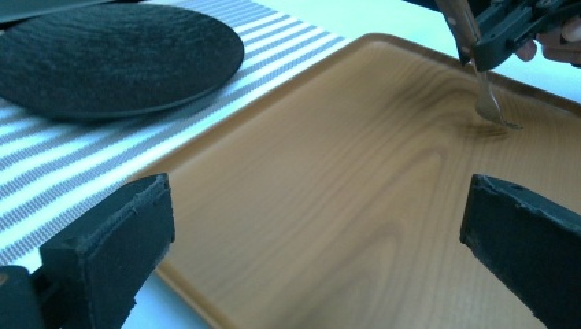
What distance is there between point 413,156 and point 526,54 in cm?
12.2

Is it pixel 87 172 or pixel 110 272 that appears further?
pixel 87 172

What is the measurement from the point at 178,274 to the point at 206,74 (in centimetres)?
18.1

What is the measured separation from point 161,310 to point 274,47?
300mm

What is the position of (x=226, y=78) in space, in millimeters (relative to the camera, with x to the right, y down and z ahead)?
(-54, -72, 251)

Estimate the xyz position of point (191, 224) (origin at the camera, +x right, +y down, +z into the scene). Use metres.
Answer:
(-0.058, 0.035, 0.174)

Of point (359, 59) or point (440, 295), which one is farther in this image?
point (359, 59)

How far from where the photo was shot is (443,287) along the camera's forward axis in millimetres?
164

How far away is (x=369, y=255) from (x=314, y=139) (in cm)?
10.2

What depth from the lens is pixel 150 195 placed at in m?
0.075

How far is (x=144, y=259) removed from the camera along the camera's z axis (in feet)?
0.239

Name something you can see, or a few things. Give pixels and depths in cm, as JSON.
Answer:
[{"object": "tray", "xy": [328, 206], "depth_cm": 19.4}, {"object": "fork", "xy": [489, 103], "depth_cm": 26.7}]

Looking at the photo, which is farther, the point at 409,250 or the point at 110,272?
the point at 409,250

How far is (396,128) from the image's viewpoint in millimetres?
261

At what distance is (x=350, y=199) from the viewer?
0.200 meters

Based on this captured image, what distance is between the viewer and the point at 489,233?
0.079 meters

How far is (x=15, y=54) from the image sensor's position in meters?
0.254

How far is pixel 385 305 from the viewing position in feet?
0.505
